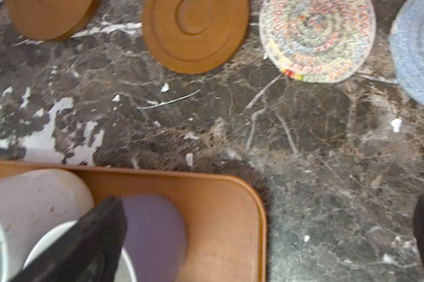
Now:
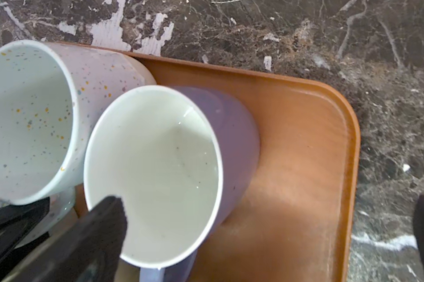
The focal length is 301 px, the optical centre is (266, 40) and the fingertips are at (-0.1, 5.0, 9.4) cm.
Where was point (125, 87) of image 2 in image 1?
[53, 208]
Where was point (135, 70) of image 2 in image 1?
[64, 185]
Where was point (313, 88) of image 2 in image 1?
[228, 180]
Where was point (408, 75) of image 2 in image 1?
[302, 159]
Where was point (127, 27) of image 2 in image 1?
[59, 137]
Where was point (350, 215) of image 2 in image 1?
out of view
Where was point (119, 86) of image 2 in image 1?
[46, 209]
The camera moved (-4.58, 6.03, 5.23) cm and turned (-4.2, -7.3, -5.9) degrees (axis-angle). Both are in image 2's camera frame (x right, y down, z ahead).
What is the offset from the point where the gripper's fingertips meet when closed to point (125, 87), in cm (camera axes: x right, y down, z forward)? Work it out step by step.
Same point in image 1: (53, 208)
Lens distortion: small, but non-square pixels can throw off triangulation
Estimated depth ~ 20.8 cm
Right of the camera ~ -9.8 cm
Down from the camera ~ 3.0 cm
Offset = (right, down, depth) - fingertips = (-9.8, 3.0, 20.8) - (-0.1, 5.0, 9.4) = (-9.7, -2.0, 11.4) cm
Between the fingers? no
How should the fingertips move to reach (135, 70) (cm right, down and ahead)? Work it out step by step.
Same point in image 1: (64, 185)
Lens distortion: small, but non-square pixels can throw off triangulation
Estimated depth ~ 23.1 cm
Right of the camera ~ -10.1 cm
Down from the camera ~ 2.1 cm
Offset = (right, down, depth) - fingertips = (-10.1, 2.1, 23.1) - (-0.1, 5.0, 9.4) = (-10.0, -2.9, 13.7) cm
Between the fingers? no
